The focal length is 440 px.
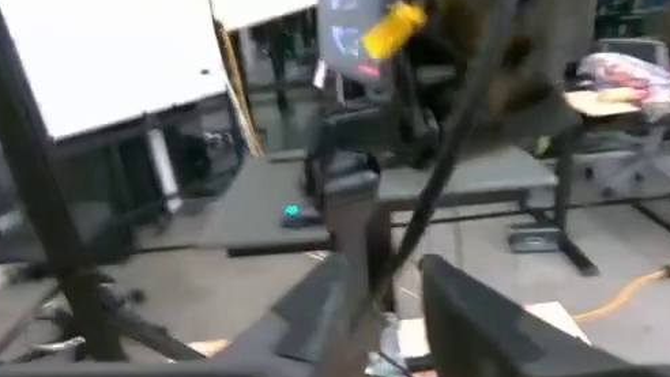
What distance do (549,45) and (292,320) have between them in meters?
0.182

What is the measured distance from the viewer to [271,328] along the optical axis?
6.7 centimetres

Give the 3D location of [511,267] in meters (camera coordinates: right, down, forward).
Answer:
(0.938, 0.420, 2.300)

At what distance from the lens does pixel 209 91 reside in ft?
9.897

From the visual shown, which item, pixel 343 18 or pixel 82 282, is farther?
pixel 343 18

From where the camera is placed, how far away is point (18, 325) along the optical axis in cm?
232.3

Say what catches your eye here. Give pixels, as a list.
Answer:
- dark cord (456, 143)

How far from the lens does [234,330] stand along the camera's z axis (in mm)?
2066

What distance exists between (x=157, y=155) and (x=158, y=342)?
8.761 feet

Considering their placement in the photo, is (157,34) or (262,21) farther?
(262,21)

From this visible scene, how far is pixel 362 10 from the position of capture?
99.4 cm

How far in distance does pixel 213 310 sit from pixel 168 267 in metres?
0.627

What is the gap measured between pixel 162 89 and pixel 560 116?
2.884m

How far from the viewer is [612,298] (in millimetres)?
1979

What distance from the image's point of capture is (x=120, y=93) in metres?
2.598

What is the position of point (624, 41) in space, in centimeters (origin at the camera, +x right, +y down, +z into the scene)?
(163.9, -83.3, 243.9)

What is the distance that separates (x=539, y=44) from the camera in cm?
19.2

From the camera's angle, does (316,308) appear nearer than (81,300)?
Yes
